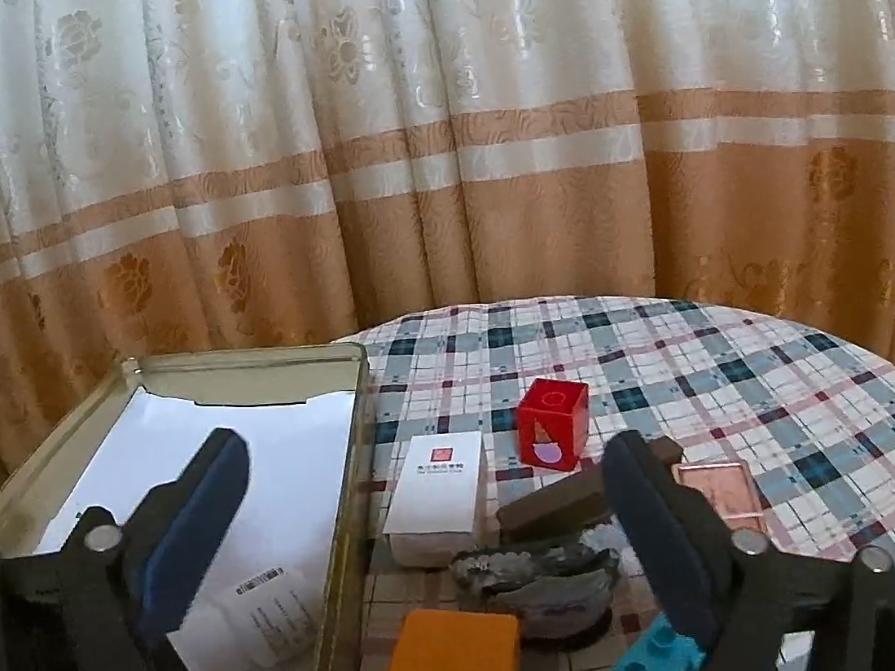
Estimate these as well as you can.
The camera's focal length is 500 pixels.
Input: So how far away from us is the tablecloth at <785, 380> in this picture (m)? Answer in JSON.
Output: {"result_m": 0.266}
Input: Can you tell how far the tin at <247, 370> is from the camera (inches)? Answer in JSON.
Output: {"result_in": 13.7}
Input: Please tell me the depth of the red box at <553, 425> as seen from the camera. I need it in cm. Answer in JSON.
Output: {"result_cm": 24.6}
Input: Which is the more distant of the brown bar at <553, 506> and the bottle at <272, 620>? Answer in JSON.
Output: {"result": "brown bar"}
